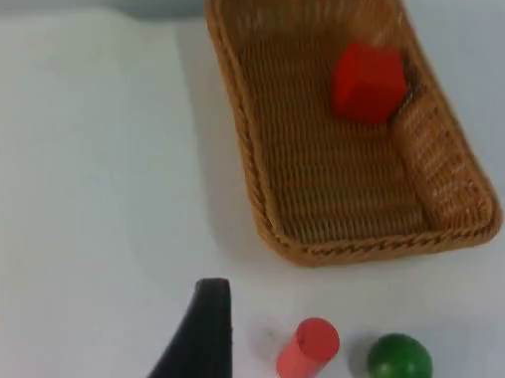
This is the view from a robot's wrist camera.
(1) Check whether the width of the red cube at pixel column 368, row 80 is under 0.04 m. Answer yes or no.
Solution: no
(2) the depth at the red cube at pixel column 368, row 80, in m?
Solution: 0.545 m
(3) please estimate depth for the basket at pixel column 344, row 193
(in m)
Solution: 0.536 m
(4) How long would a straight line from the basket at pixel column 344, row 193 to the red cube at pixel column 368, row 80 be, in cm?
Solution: 10.4 cm
